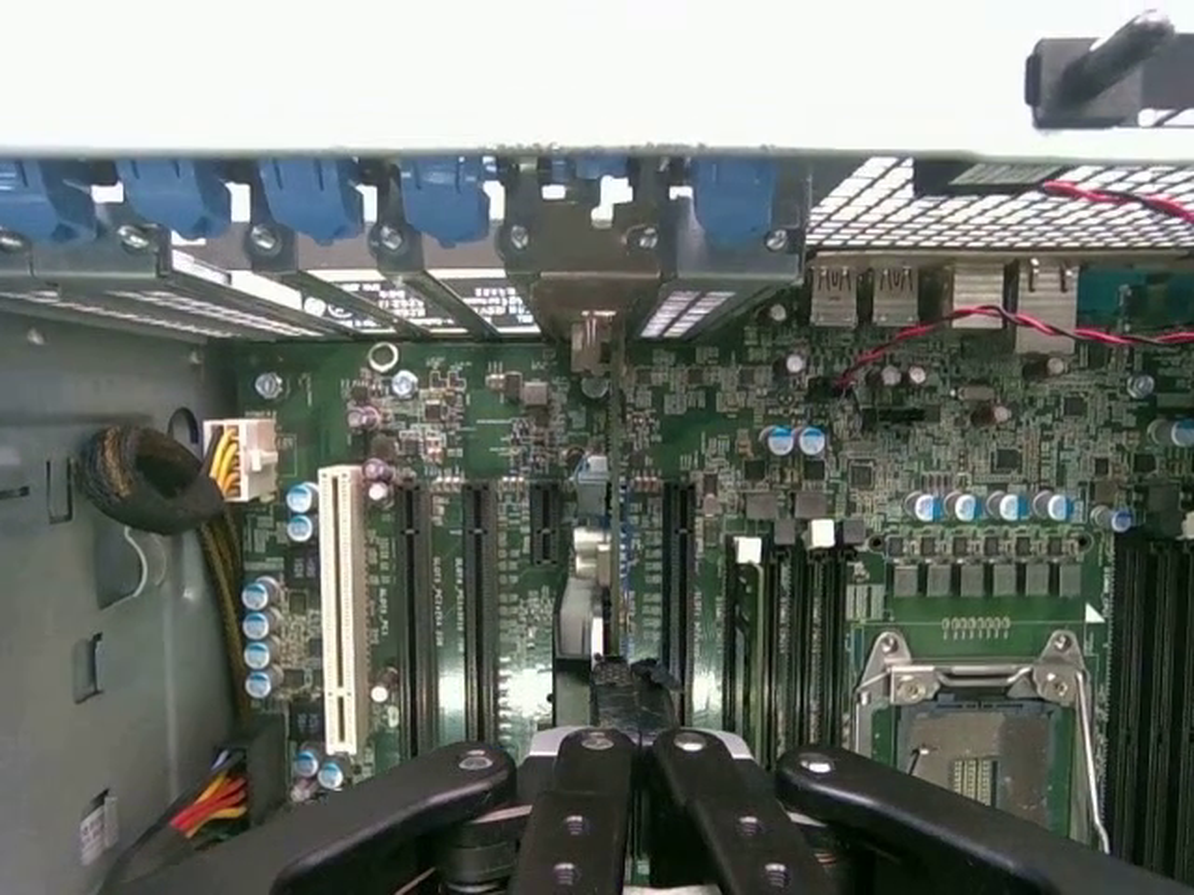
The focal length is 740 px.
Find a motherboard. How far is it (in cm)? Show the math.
Pixel: (860, 560)
Endpoints: (244, 529), (1114, 576)
Span in pixels = √((1114 − 244)² + (576 − 529)²) = 871 px
True span ≈ 27.4 cm
Distance = focal length × true span / span in pixels = 740 × 27.4 / 871 = 23.3 cm
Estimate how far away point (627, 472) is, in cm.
22.8
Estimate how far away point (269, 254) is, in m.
0.12
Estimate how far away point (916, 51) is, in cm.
7.5
